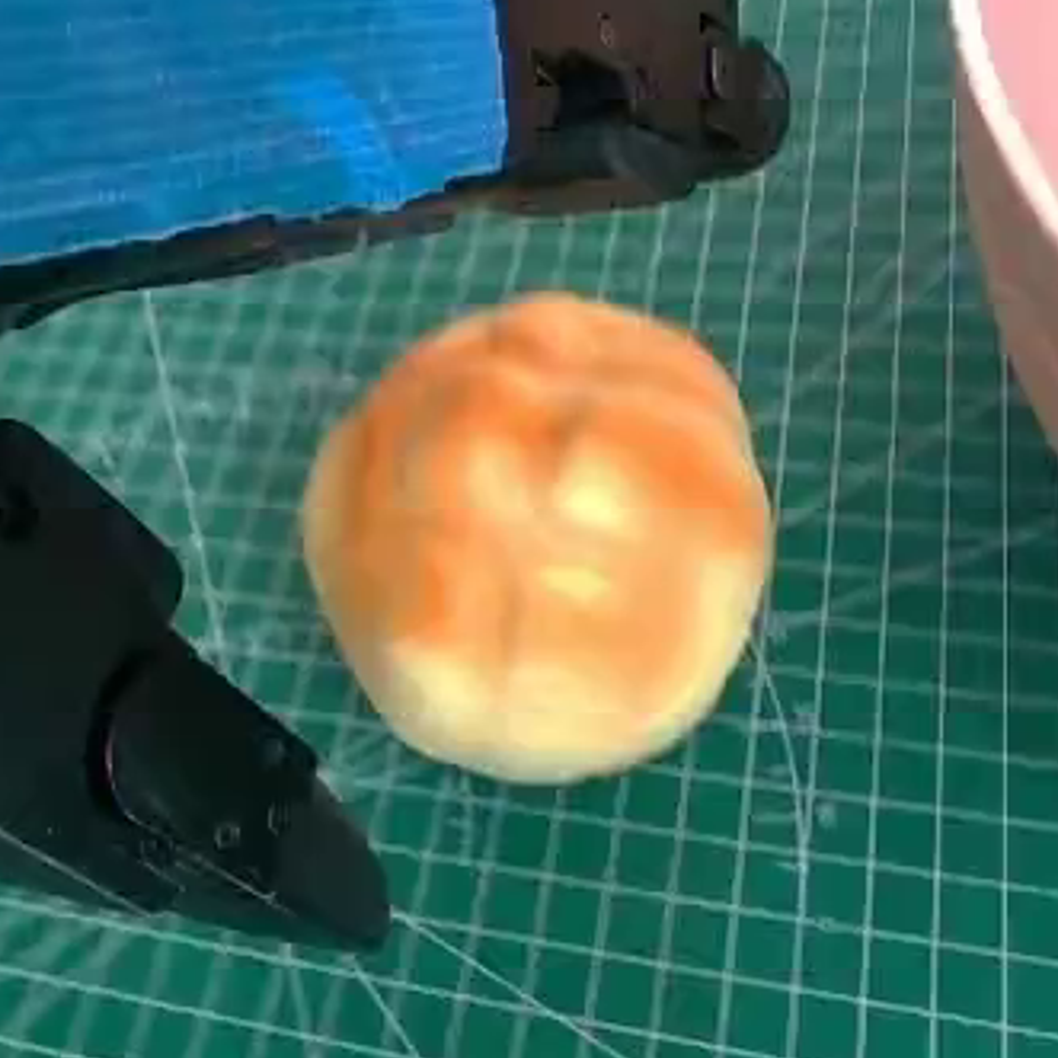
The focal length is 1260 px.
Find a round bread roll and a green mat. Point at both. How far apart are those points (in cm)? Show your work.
Round bread roll: at (541, 535), depth ≈ 17.5 cm
Green mat: at (925, 979), depth ≈ 18.0 cm
Offset in the image plane ≈ 8.6 cm
Depth offset = 18.0 - 17.5 = 0.5 cm
Total distance = √(offset in the image plane² + depth offset²) = √(8.6² + 0.5²) = 8.6 cm
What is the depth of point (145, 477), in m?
0.248
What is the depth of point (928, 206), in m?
0.256
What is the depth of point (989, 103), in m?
0.137
